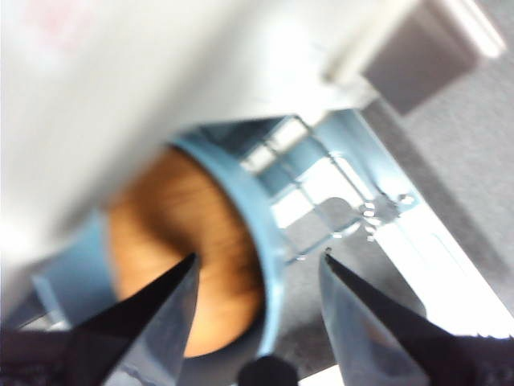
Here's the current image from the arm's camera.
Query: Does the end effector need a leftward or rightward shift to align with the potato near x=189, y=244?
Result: To reach the potato near x=189, y=244, the hand has to go left.
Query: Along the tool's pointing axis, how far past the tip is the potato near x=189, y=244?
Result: The fingertips would come level with the potato near x=189, y=244 after a forward move of 9 mm.
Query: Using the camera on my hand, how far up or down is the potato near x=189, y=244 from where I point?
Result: In the wrist camera image, the vertical offset of the potato near x=189, y=244 from the gripper's pointing line is 2 mm up.
